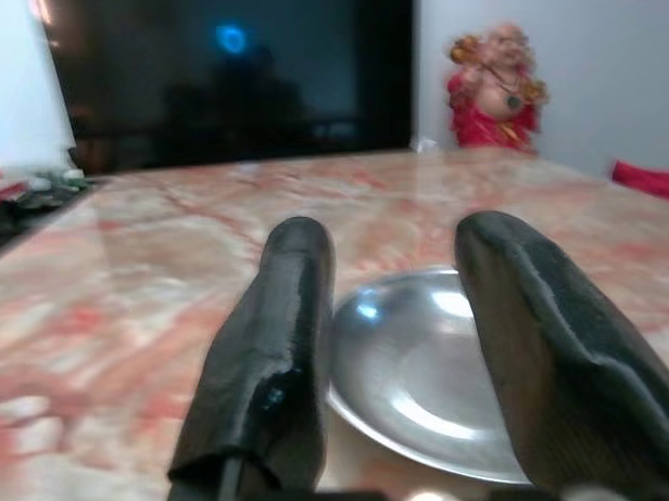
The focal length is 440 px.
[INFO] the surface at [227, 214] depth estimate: 625 millimeters
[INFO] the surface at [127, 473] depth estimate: 208 millimeters
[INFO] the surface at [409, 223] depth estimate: 549 millimeters
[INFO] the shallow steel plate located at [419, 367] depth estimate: 269 millimeters
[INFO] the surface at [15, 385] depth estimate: 278 millimeters
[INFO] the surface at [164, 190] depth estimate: 782 millimeters
